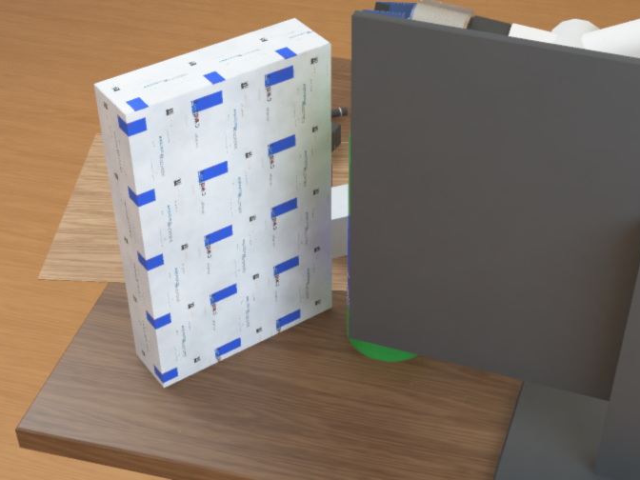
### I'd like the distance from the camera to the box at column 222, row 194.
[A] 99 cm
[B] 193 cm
A

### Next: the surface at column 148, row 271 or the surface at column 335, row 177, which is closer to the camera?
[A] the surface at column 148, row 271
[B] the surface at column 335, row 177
A

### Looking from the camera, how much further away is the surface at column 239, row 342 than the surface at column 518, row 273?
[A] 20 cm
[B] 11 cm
A

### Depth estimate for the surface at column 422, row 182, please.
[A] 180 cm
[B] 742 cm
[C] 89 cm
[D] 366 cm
C

